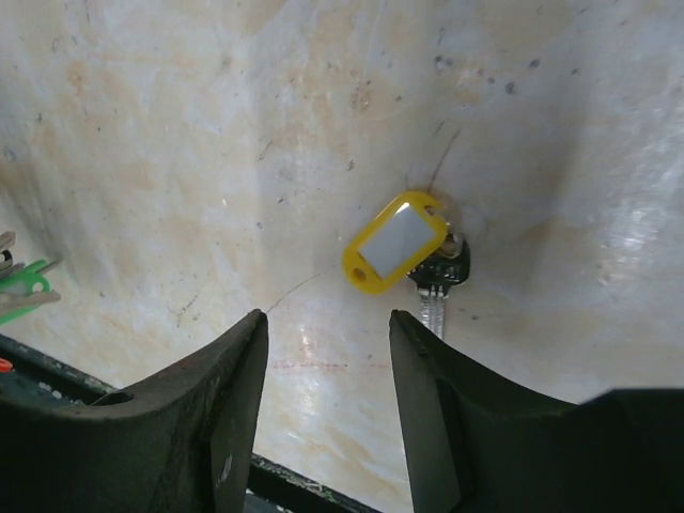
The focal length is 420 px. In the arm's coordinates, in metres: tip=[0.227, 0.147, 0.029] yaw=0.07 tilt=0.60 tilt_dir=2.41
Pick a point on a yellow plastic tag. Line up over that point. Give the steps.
Yellow plastic tag: at (409, 230)
Spot straight below the gripper: (355, 290)
Gap right in the image ≈ 0.021 m
Gap up in the image ≈ 0.033 m
Image right, in the arm's axes = (cos(yaw), sin(yaw)) = (cos(0.07), sin(0.07)) = (0.998, 0.070)
Image up, in the arm's axes = (-sin(yaw), cos(yaw)) = (-0.070, 0.998)
Move = gap right × image right + gap up × image up = 0.021 × (0.998, 0.070) + 0.033 × (-0.070, 0.998) = (0.019, 0.034) m
Target = tip + move = (0.227, 0.147) + (0.019, 0.034) = (0.246, 0.181) m
Distance to move = √(0.019² + 0.034²) = 0.039 m
Lined up already (within 0.02 m)? 0.039 ≥ 0.02, so no
